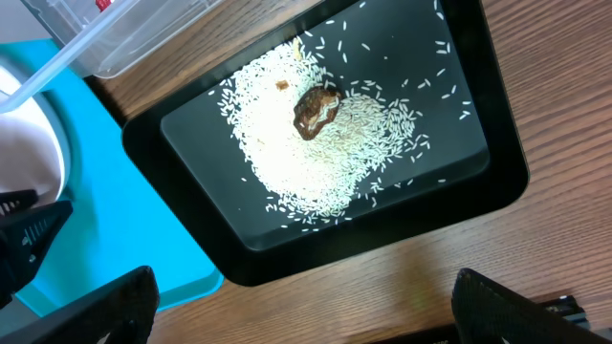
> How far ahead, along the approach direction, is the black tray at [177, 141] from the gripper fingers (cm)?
19.6
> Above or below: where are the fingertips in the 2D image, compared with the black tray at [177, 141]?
below
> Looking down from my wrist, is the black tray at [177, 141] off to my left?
yes
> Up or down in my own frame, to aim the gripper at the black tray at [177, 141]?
down
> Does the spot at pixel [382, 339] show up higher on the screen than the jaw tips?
no
